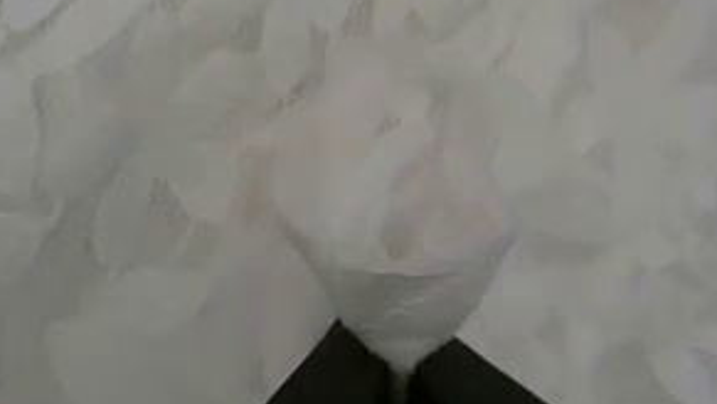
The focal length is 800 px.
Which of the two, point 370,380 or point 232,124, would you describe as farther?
point 232,124

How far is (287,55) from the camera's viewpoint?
5.67 inches

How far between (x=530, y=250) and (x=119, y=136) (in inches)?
3.14

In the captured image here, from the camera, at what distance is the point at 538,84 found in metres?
0.168

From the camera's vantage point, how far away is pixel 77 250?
12.2cm

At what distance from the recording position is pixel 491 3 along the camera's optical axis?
0.553 feet

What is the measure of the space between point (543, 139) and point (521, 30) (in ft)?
0.079

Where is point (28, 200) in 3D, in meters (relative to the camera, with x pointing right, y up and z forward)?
(-0.050, 0.000, 0.117)

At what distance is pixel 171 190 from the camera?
130 mm

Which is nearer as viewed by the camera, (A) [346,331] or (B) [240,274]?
(A) [346,331]

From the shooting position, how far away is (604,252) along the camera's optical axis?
162mm

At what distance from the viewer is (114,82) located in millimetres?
125

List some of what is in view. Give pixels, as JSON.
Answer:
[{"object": "white lace", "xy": [395, 286]}]

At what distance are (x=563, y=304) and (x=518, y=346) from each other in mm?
13

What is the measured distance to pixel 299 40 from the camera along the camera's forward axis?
0.146 meters

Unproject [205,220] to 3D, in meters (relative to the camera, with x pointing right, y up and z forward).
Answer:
(-0.026, -0.003, 0.133)

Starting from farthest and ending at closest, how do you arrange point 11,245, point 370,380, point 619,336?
point 619,336
point 11,245
point 370,380

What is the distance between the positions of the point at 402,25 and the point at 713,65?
0.266ft
